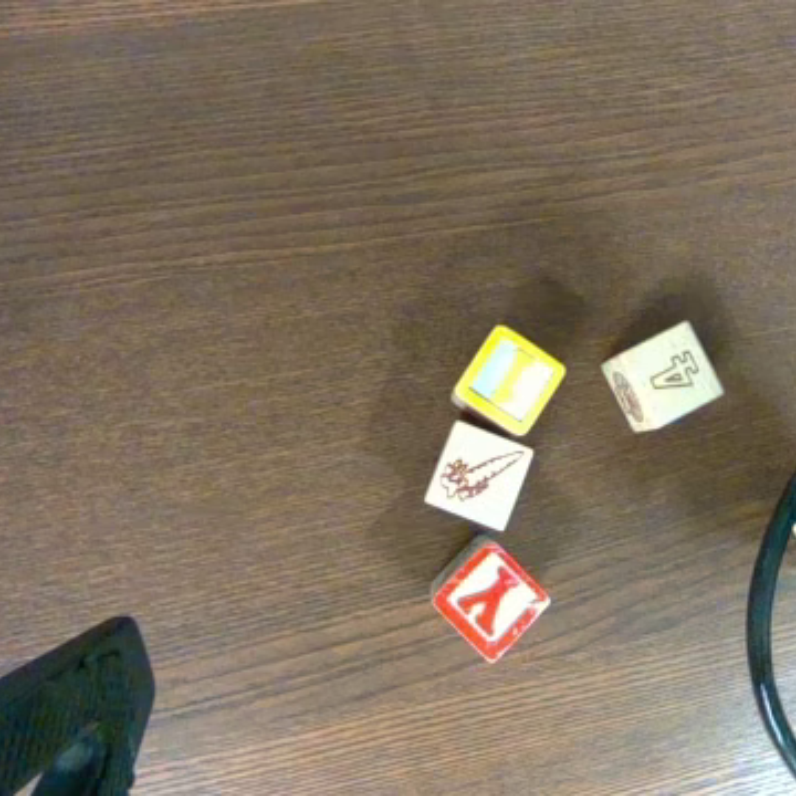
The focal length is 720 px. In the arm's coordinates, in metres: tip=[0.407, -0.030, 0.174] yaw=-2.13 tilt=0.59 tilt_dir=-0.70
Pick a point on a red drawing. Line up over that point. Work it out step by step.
Red drawing: at (463, 487)
Spot straight below the gripper: (462, 551)
Gap right in the image: about 0.000 m
Gap up in the image: about 0.022 m
Image right, in the arm's axes = (cos(yaw), sin(yaw)) = (cos(-2.13), sin(-2.13)) = (-0.531, -0.848)
Image up, in the arm's axes = (-sin(yaw), cos(yaw)) = (0.848, -0.531)
Move = gap right * image right + gap up * image up = 0.000 * (-0.531, -0.848) + 0.022 * (0.848, -0.531) = (0.019, -0.012) m
Target = tip + move = (0.407, -0.030) + (0.019, -0.012) = (0.426, -0.042) m
Length of the move = sqrt(0.019^2 + (-0.012)^2) = 0.022 m
Lined up already (within 0.02 m)? 0.022 >= 0.02, so no
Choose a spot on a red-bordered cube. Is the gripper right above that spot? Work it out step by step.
Red-bordered cube: at (491, 600)
Spot straight below the gripper: (462, 551)
Gap right in the image: about 0.010 m
Gap up in the image: about -0.016 m
Image right, in the arm's axes = (cos(yaw), sin(yaw)) = (cos(-2.13), sin(-2.13)) = (-0.531, -0.848)
Image up, in the arm's axes = (-sin(yaw), cos(yaw)) = (0.848, -0.531)
Move = gap right * image right + gap up * image up = 0.010 * (-0.531, -0.848) + (-0.016) * (0.848, -0.531) = (-0.019, 0.000) m
Target = tip + move = (0.407, -0.030) + (-0.019, 0.000) = (0.388, -0.030) m
Length of the move = sqrt((-0.019)^2 + 0.000^2) = 0.019 m
Lined up (within 0.02 m)? 0.019 < 0.02, so yes
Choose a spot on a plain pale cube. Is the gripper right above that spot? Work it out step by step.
Plain pale cube: at (664, 383)
Spot straight below the gripper: (462, 551)
Gap right in the image: about 0.072 m
Gap up in the image: about 0.060 m
Image right, in the arm's axes = (cos(yaw), sin(yaw)) = (cos(-2.13), sin(-2.13)) = (-0.531, -0.848)
Image up, in the arm's axes = (-sin(yaw), cos(yaw)) = (0.848, -0.531)
Move = gap right * image right + gap up * image up = 0.072 * (-0.531, -0.848) + 0.060 * (0.848, -0.531) = (0.013, -0.093) m
Target = tip + move = (0.407, -0.030) + (0.013, -0.093) = (0.420, -0.123) m
Length of the move = sqrt(0.013^2 + (-0.093)^2) = 0.094 m
Lined up (within 0.02 m)? 0.094 >= 0.02, so no
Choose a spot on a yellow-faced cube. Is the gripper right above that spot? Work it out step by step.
Yellow-faced cube: at (511, 379)
Spot straight below the gripper: (462, 551)
Gap right in the image: about 0.017 m
Gap up in the image: about 0.060 m
Image right, in the arm's axes = (cos(yaw), sin(yaw)) = (cos(-2.13), sin(-2.13)) = (-0.531, -0.848)
Image up, in the arm's axes = (-sin(yaw), cos(yaw)) = (0.848, -0.531)
Move = gap right * image right + gap up * image up = 0.017 * (-0.531, -0.848) + 0.060 * (0.848, -0.531) = (0.042, -0.046) m
Target = tip + move = (0.407, -0.030) + (0.042, -0.046) = (0.449, -0.076) m
Length of the move = sqrt(0.042^2 + (-0.046)^2) = 0.062 m
Lined up (within 0.02 m)? 0.062 >= 0.02, so no
